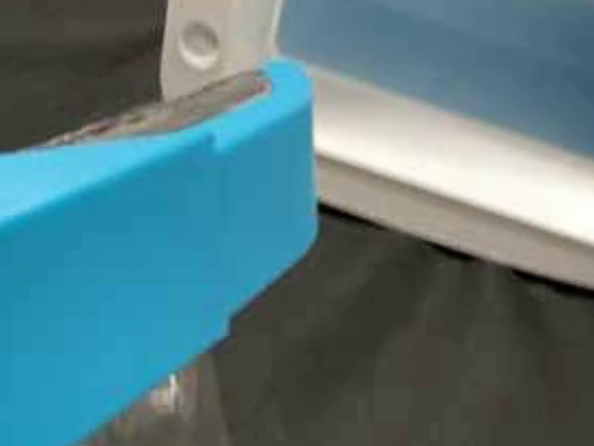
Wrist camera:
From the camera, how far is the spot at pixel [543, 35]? 48.3 centimeters.
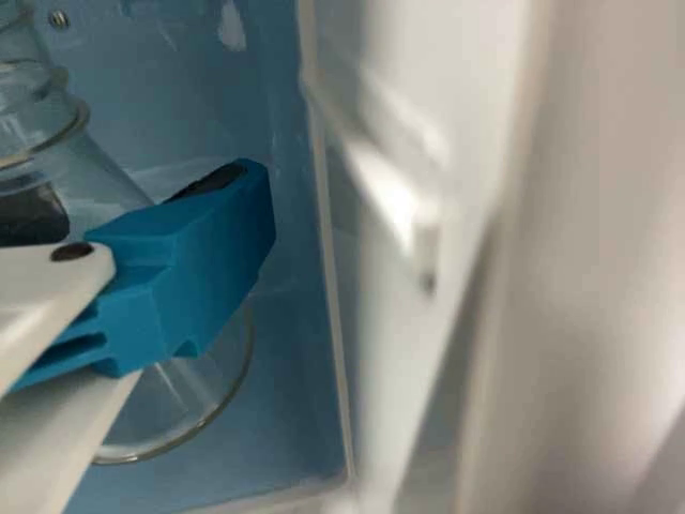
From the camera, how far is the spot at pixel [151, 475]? 19.1 centimeters.
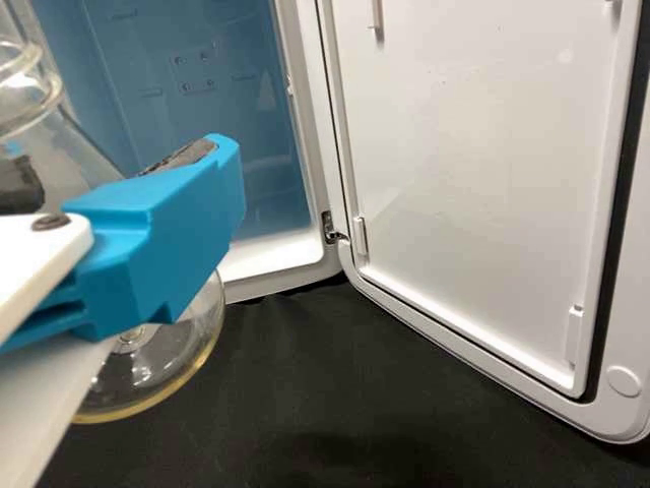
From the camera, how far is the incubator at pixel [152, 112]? 54.2 centimeters.
